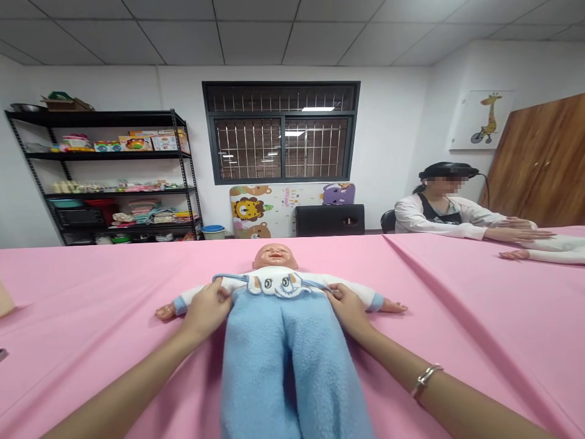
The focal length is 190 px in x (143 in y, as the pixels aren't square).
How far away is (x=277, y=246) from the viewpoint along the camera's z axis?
0.51 metres

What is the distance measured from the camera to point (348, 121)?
2.38m

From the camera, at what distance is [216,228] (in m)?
2.22

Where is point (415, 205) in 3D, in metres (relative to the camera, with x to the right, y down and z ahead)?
(0.706, -0.109, 1.277)

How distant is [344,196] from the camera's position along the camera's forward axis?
8.734 ft

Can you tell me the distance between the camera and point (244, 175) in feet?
7.78

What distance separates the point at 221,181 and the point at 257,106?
46.35 inches

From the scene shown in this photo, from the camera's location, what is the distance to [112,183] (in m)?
1.97

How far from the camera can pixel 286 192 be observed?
2.40m

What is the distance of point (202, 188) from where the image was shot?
2.23 meters

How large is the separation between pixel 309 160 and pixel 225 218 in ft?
4.96

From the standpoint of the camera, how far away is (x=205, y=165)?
89.02 inches

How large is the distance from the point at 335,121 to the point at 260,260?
268.1 centimetres

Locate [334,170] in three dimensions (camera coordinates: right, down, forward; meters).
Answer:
(0.540, -0.859, 2.694)

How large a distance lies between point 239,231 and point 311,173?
1.43 meters

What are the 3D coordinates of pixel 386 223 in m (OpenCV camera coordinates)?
(0.631, 0.037, 1.456)

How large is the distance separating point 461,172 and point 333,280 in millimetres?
1205
